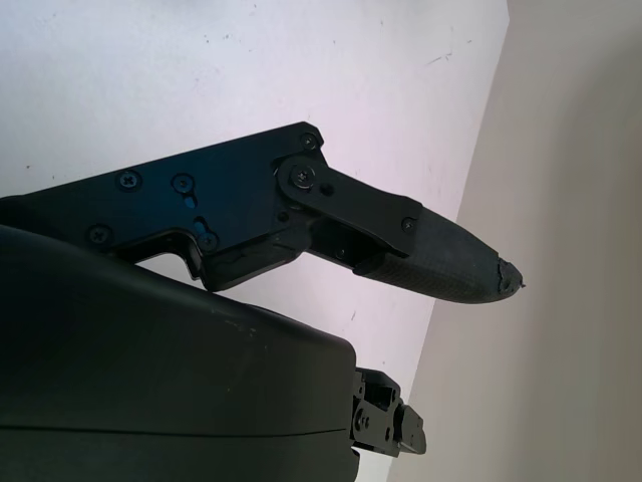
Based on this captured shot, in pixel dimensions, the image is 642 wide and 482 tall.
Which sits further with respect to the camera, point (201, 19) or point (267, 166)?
point (201, 19)

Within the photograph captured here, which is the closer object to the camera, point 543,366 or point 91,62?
point 91,62

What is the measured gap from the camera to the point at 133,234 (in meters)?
0.069

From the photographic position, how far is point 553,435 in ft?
1.603

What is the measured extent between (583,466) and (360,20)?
1.814 feet

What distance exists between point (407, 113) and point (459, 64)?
0.589 ft

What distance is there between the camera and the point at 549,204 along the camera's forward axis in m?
0.577

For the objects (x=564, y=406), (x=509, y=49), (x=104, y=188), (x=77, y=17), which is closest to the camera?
(x=104, y=188)

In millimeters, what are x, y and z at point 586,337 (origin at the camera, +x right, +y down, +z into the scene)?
(335, 125, 509)

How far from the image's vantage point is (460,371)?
0.543 m

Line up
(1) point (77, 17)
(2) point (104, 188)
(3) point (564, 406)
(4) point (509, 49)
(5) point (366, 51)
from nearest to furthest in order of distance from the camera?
(2) point (104, 188)
(1) point (77, 17)
(5) point (366, 51)
(3) point (564, 406)
(4) point (509, 49)

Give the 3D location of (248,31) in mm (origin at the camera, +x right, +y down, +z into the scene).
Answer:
(-49, -128, 239)

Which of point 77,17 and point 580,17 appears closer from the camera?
point 77,17

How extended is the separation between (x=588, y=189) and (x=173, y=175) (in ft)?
2.099

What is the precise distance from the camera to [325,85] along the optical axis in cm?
30.4

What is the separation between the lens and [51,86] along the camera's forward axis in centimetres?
15.8

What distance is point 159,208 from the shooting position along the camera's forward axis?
72 millimetres

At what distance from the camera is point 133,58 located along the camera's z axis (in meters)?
0.184

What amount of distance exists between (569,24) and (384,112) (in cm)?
50.5

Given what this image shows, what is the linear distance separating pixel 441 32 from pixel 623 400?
0.500m

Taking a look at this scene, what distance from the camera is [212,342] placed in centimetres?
6.6

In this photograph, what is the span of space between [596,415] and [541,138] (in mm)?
398

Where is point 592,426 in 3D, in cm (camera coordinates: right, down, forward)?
(32.3, 22.6, 47.9)
